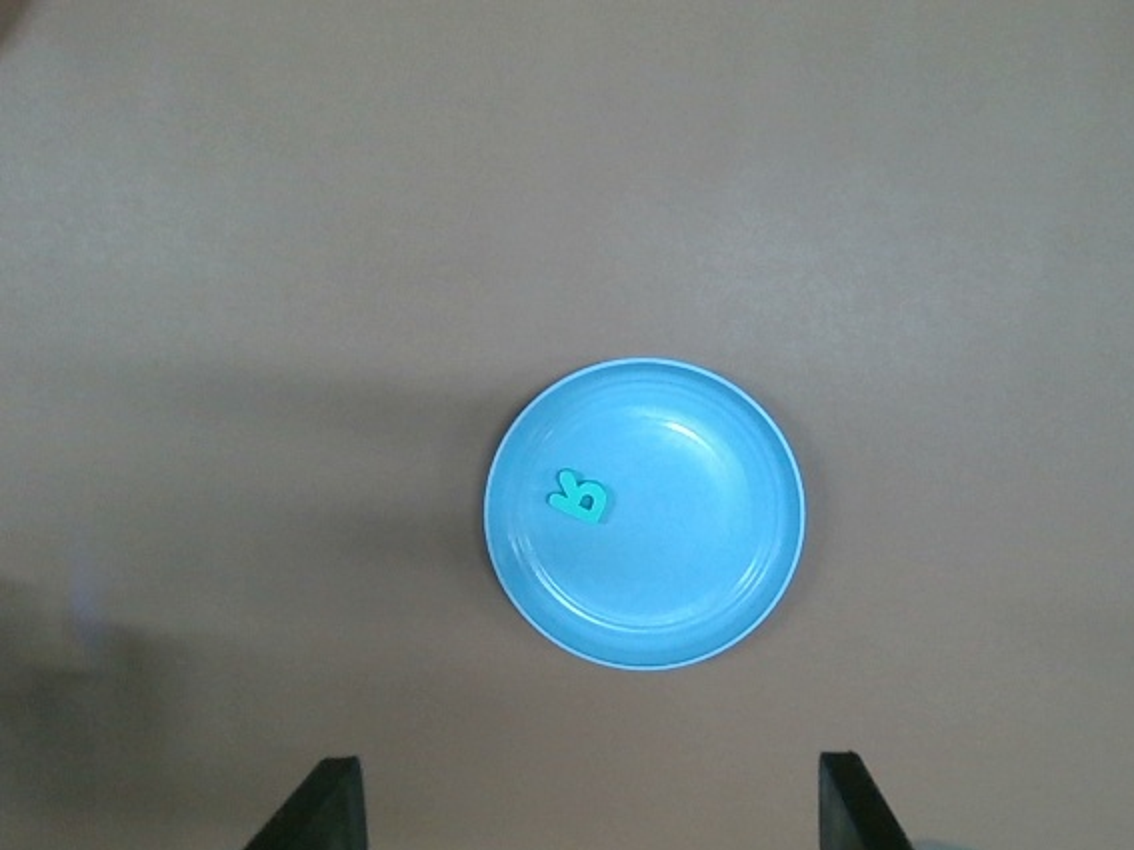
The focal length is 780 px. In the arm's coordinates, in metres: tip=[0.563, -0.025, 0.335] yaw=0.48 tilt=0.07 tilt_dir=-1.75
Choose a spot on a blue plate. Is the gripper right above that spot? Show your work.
Blue plate: pixel (647, 495)
Where the gripper would land: (643, 488)
Gap right in the picture ≈ 0.002 m
Gap up in the picture ≈ -0.005 m
Picture right, in the arm's axes = (cos(yaw), sin(yaw)) = (cos(0.48), sin(0.48)) = (0.887, 0.462)
Picture up, in the arm's axes = (-sin(yaw), cos(yaw)) = (-0.462, 0.887)
Move = gap right * picture right + gap up * picture up = 0.002 * (0.887, 0.462) + (-0.005) * (-0.462, 0.887) = (0.004, -0.004) m
Goal = tip + move = (0.563, -0.025) + (0.004, -0.004) = (0.567, -0.029) m
Distance to move = sqrt(0.004^2 + (-0.004)^2) = 0.006 m
Lined up (within 0.02 m)? 0.006 < 0.02, so yes
